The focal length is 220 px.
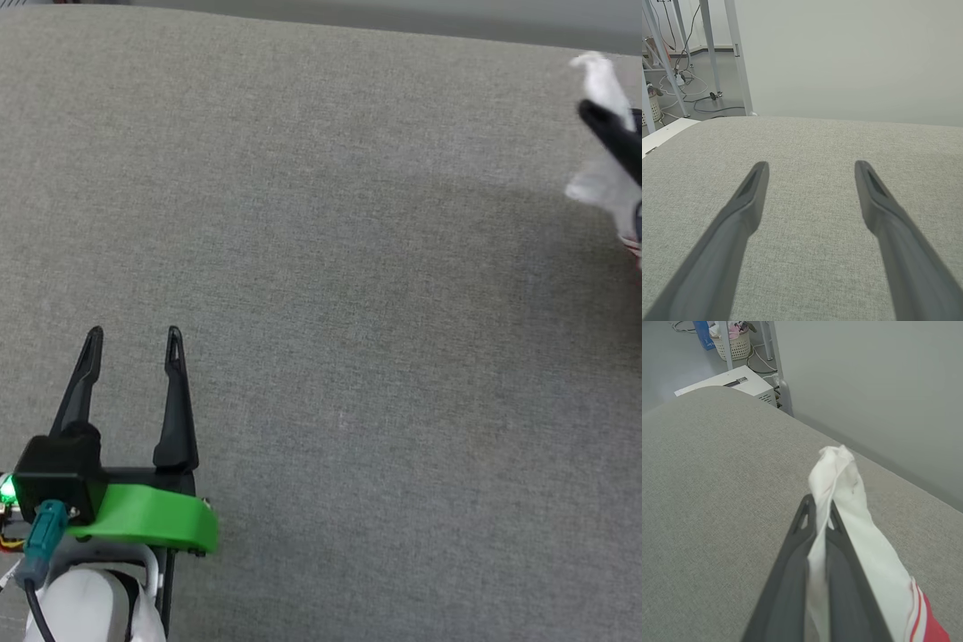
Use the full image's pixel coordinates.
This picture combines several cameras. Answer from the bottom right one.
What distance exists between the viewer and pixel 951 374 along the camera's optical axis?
33.9cm

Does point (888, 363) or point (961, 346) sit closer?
point (961, 346)

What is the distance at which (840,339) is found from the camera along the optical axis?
460 millimetres

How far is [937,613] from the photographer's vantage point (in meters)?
0.21

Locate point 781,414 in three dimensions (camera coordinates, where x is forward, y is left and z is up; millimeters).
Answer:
(459, 44, 141)

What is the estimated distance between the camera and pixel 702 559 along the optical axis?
265 millimetres

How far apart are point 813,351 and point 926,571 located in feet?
1.75

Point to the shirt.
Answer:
(877, 575)

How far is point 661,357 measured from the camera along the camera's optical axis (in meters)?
1.55

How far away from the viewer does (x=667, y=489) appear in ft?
1.10

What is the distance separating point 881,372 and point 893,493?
27.0cm

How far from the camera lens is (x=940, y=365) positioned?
13.43 inches

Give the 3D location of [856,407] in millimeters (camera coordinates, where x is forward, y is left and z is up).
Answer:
(546, -137, 187)

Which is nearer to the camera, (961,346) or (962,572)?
(962,572)

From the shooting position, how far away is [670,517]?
306mm

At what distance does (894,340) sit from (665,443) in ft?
1.48

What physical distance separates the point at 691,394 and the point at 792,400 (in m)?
0.33

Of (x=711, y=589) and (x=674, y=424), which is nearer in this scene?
(x=711, y=589)
